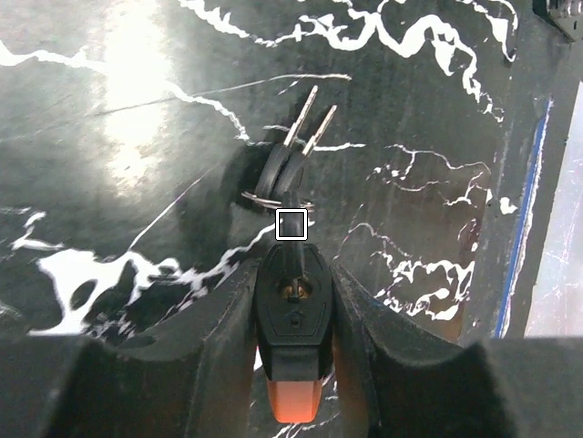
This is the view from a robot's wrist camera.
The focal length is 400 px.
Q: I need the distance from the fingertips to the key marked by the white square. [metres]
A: The gap between the jaw tips and the key marked by the white square is about 0.030 m.
